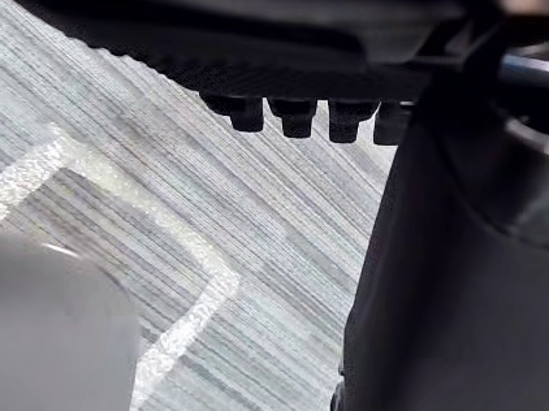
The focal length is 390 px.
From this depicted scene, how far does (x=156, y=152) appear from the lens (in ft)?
1.919

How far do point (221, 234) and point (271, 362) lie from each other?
211 mm

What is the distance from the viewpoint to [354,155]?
0.680 meters

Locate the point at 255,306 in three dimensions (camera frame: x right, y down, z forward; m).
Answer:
(-0.027, 0.155, 0.614)

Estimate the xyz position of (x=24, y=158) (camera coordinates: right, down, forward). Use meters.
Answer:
(-0.313, -0.061, 0.542)

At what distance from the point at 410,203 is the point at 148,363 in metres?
0.585

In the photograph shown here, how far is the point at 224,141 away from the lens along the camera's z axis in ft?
2.018

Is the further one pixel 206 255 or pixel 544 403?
pixel 206 255

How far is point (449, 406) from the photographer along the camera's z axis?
0.050 meters

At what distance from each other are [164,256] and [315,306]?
0.813 ft

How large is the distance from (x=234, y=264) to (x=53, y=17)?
1.838 ft

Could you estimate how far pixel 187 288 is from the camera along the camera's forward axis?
0.589 metres

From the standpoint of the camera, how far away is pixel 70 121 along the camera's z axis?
55.8 centimetres

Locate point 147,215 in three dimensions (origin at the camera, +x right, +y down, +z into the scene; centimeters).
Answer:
(-17.5, 1.3, 57.7)

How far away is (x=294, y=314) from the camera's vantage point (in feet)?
2.071

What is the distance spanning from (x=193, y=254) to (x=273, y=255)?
0.122m

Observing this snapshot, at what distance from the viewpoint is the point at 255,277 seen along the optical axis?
617 mm

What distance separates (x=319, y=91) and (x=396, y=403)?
5.3 centimetres

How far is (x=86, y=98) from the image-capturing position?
1.851 feet

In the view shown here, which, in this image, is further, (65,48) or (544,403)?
(65,48)

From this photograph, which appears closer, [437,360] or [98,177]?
[437,360]
